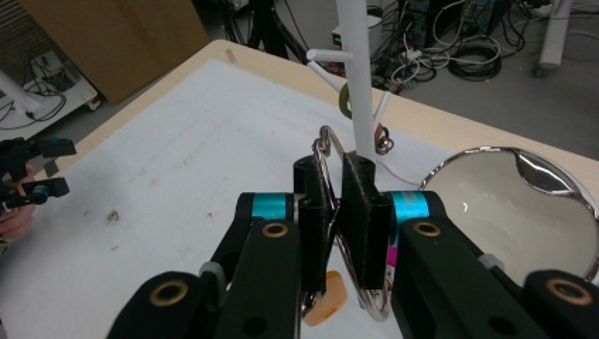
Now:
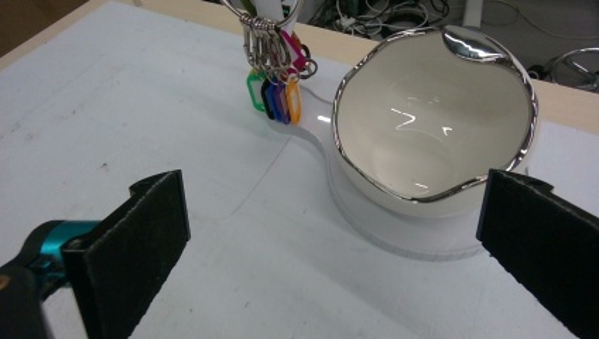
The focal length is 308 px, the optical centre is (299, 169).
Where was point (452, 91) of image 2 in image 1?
[523, 198]
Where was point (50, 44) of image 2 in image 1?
[165, 98]
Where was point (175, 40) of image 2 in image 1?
[266, 101]
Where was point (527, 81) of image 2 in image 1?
[597, 213]
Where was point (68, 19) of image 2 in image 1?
[177, 72]
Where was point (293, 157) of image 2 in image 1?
hidden
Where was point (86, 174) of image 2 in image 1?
[196, 221]
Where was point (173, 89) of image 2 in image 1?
[264, 149]
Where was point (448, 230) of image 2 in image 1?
hidden
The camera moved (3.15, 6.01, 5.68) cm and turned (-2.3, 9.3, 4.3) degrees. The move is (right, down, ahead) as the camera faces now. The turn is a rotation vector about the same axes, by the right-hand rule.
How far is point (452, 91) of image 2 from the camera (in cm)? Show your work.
Same point in image 1: (523, 198)
Lens distortion: small
Corrected for the turn = (523, 198) rotated by (2.3, -9.3, -4.3) degrees = (455, 170)
Disparity in y = 170 - 91 = 79 px
Pixels from centre = 170 - 169 = 1 px
Depth = (focal length * move down - pixels from centre * move ahead) / disparity = (308 * 6.01 - 1 * 5.68) / 79 = (1851.08 - 5.68) / 79 = 1845.4 / 79 = 23.4 cm
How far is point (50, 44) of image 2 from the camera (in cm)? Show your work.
Same point in image 1: (165, 98)
Lens distortion: small
Corrected for the turn = (165, 98) rotated by (2.3, -9.3, -4.3) degrees = (92, 91)
Disparity in y = 91 - 44 = 47 px
Pixels from centre = 91 - 169 = -78 px
Depth = (focal length * move down - pixels from centre * move ahead) / disparity = (308 * 6.01 - (-78) * 5.68) / 47 = (1851.08 - (-443.04)) / 47 = 2294.12 / 47 = 48.8 cm
